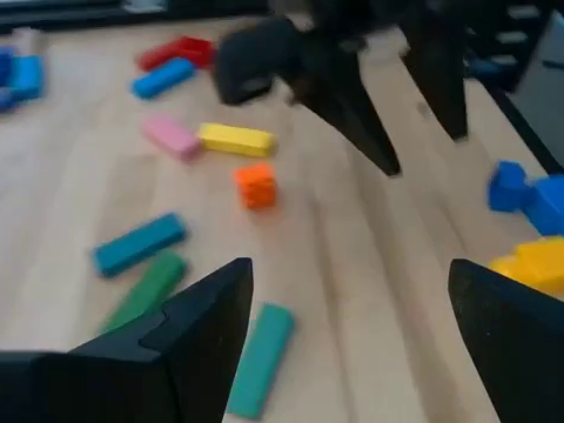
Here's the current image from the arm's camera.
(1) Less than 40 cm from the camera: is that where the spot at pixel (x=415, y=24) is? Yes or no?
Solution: Yes.
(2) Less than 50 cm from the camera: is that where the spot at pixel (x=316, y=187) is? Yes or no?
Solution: Yes.
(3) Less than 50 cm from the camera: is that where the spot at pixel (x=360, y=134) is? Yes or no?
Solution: Yes.
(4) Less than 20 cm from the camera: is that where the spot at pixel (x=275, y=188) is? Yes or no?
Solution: No.
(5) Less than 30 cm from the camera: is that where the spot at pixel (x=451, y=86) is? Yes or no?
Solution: Yes.
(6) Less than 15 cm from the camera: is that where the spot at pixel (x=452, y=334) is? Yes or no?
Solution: No.
